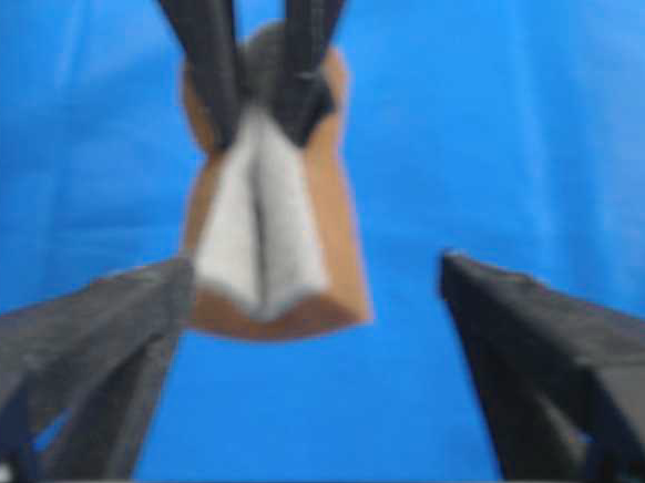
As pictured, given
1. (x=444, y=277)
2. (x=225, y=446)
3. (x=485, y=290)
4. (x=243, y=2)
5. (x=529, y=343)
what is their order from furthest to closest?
(x=243, y=2)
(x=225, y=446)
(x=444, y=277)
(x=485, y=290)
(x=529, y=343)

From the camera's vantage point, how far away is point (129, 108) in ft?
1.326

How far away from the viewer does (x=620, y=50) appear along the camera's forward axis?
1.286ft

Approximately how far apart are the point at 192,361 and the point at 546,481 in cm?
24.3

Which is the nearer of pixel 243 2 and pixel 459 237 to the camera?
pixel 459 237

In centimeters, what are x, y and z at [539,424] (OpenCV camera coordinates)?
(3.9, 3.3, 12.8)

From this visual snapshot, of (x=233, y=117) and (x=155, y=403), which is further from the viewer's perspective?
(x=233, y=117)

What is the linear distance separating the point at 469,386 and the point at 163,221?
177mm

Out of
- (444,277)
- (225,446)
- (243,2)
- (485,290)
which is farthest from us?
(243,2)

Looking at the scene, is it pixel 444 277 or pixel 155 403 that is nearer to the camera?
pixel 155 403

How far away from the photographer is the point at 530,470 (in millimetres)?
122

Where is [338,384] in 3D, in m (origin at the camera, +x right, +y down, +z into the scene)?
(0.007, 0.067, 0.329)

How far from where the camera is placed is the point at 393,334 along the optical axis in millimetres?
337

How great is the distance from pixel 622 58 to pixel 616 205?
92 millimetres

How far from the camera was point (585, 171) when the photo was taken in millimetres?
365

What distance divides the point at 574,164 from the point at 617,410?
11.85 inches

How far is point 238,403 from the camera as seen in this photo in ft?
1.082

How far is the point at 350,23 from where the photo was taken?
1.355 feet

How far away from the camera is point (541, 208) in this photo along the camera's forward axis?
0.359 meters

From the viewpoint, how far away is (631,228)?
1.144 ft

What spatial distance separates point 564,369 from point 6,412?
0.247ft

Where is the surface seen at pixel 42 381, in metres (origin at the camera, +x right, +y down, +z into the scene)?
(-0.038, 0.019, 0.095)

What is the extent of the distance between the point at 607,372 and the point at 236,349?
0.866 feet
